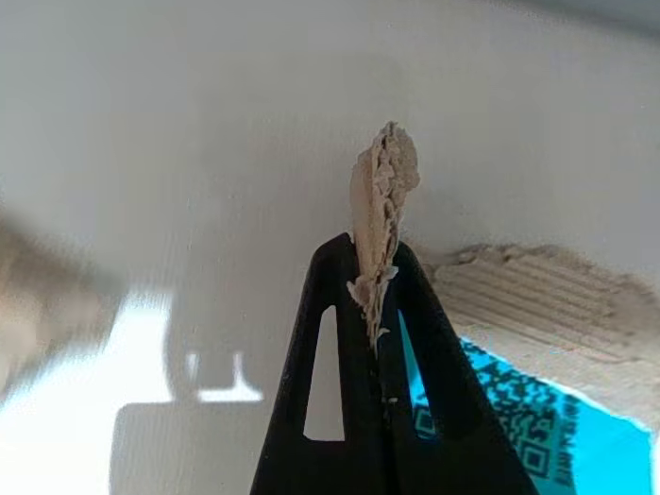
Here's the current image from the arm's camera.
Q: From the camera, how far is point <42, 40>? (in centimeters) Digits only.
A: 17.9
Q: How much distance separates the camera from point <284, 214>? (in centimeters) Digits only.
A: 16.7
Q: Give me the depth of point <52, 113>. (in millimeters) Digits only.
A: 171
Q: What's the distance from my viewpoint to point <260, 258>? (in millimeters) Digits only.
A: 162
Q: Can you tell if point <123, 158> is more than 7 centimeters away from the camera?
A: Yep
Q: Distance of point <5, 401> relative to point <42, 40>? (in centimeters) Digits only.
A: 10.7
